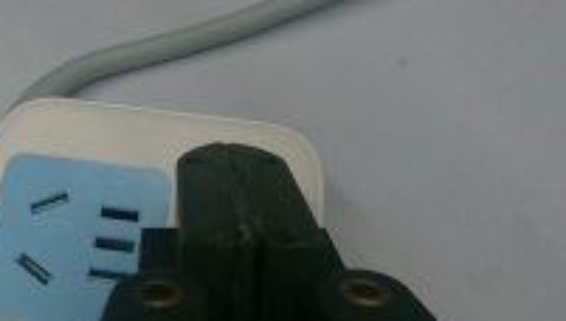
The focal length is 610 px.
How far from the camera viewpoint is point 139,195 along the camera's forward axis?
0.386 ft

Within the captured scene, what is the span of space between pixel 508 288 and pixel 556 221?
0.91 inches

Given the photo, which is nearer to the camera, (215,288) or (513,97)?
(215,288)

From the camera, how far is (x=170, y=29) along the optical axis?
0.558 feet

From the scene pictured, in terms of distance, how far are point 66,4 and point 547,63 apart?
0.14 m

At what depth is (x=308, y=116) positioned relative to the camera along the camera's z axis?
0.17 m

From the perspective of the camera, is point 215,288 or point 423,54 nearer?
point 215,288

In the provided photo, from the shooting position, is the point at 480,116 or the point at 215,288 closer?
the point at 215,288

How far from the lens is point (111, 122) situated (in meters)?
0.12

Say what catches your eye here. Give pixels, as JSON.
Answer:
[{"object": "power strip", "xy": [240, 133]}]

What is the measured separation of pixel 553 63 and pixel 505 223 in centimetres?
5.3

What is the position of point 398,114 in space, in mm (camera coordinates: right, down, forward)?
(29, -12, 170)

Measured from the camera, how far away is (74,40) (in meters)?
0.16

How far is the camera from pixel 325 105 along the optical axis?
168 mm

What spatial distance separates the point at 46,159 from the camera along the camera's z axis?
0.12 metres

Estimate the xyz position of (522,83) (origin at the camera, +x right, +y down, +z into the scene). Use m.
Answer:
(0.064, -0.021, 0.181)

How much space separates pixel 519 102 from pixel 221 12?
0.09 metres

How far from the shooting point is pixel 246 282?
78 millimetres
